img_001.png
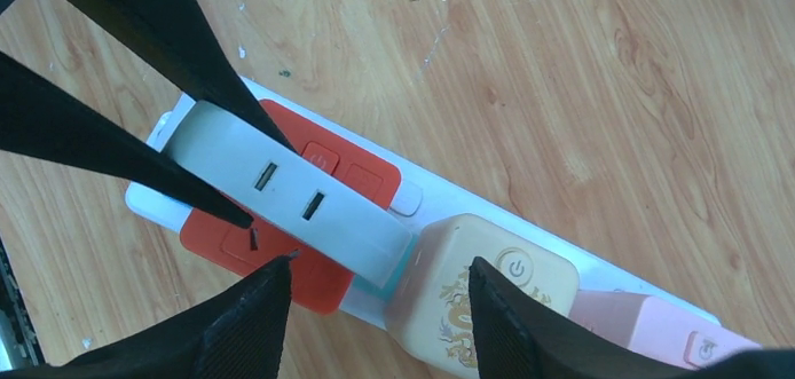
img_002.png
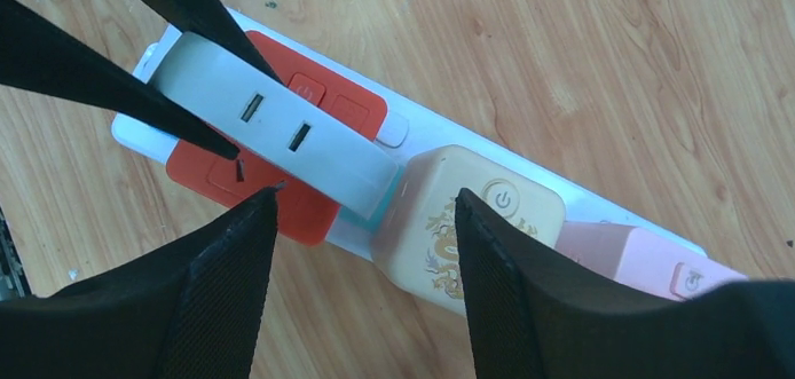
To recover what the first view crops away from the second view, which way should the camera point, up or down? down
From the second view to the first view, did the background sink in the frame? yes
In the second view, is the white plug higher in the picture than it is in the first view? yes
